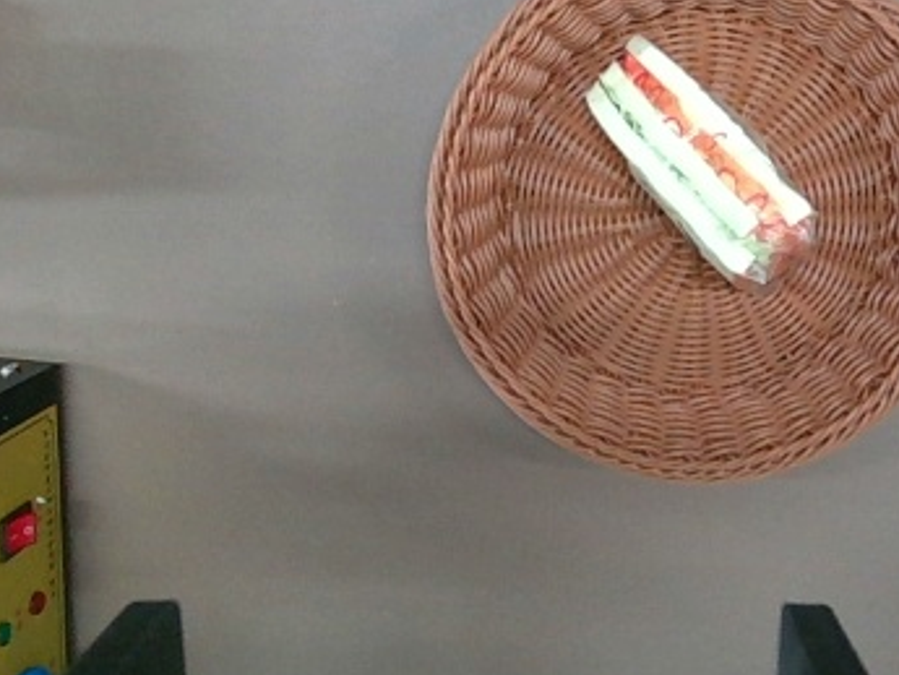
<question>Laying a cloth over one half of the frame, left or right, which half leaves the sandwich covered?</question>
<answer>Right</answer>
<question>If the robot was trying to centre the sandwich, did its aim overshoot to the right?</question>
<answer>No</answer>
